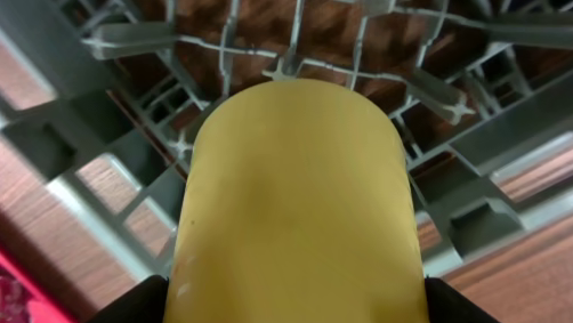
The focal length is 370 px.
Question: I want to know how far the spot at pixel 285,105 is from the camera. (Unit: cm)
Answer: 9.4

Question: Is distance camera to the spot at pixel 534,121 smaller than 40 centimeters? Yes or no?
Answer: yes

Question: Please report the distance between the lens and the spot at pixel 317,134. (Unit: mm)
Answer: 88

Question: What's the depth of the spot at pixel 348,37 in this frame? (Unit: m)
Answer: 0.226

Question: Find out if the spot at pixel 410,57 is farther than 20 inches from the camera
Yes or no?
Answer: no

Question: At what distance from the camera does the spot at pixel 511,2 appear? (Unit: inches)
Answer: 8.1

